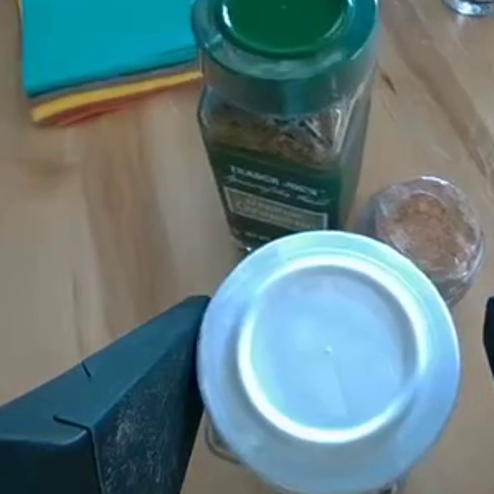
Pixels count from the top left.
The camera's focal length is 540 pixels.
[request] What's the distance from my viewpoint to the lid at pixel 329,356?
[reply] The lid at pixel 329,356 sits about 8.9 cm away.
[request] What's the as-the-crow-flies distance from the green-lidded jar at pixel 285,12 to the lid at pixel 329,356?
[reply] 8.2 cm
[request] To pick up the lid at pixel 329,356, how wide is it across?
[reply] About 4.4 cm across.
[request] Camera distance of the green-lidded jar at pixel 285,12?
[reply] Estimated at 12.6 cm.
